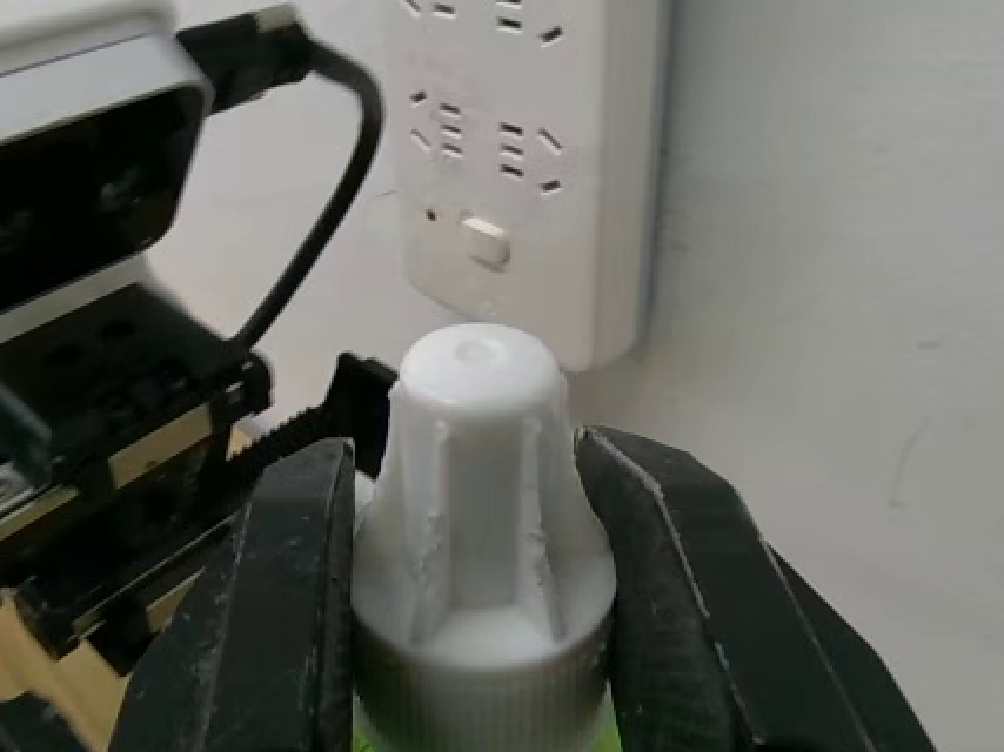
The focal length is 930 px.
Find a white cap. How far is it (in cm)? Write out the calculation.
Pixel: (480, 553)
Edge pixels: (356, 561), (612, 561)
Size in pixels = 612 − 356 = 256 px
Real size ≈ 2.4 cm
Depth = focal length × real size / size in pixels = 930 × 2.4 / 256 = 8.7 cm
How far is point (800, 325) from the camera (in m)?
0.257
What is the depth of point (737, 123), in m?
0.237
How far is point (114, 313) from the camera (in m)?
0.163
